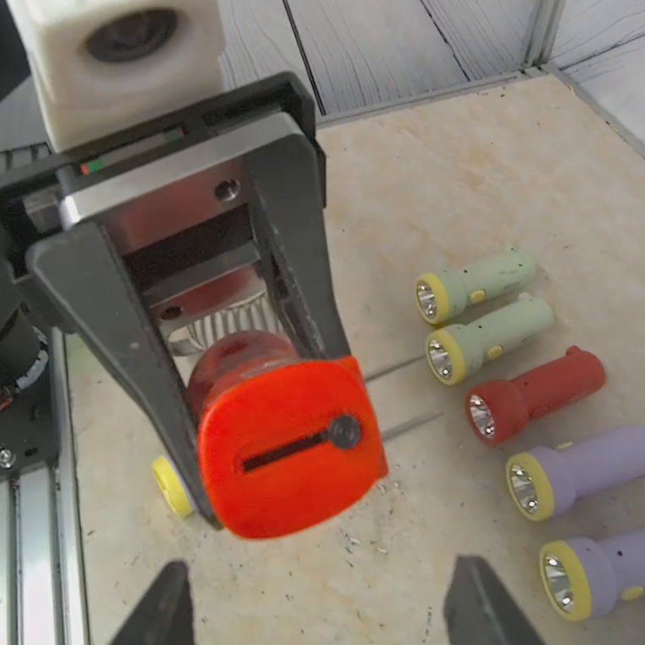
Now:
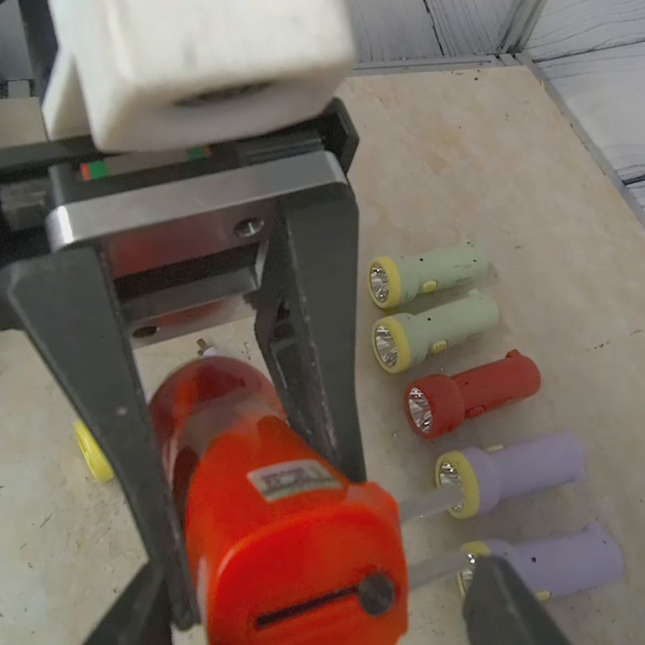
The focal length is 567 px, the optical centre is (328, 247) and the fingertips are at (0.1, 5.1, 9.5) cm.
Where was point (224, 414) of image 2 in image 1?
[240, 360]
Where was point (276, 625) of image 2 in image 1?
[261, 467]
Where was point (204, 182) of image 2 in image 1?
[179, 156]
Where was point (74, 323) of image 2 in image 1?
[86, 280]
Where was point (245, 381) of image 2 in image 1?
[263, 340]
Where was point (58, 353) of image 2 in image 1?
[78, 308]
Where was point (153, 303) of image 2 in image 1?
[171, 285]
